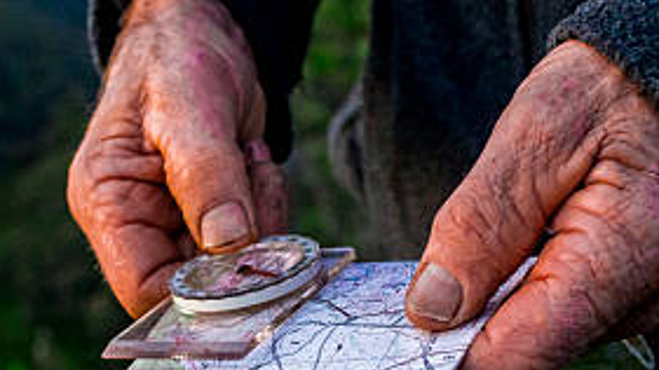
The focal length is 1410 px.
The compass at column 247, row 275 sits forty-eight centimetres from the camera.
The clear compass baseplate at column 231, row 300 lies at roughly forty-seven centimetres from the camera.
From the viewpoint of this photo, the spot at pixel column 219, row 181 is forty-nine centimetres away.
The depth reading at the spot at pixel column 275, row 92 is fifty-six centimetres.
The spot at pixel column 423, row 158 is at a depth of fifty-five centimetres.
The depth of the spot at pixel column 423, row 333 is forty-three centimetres.
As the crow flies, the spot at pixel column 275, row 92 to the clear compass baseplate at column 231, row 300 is twelve centimetres.
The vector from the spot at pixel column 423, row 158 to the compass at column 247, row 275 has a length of eleven centimetres.
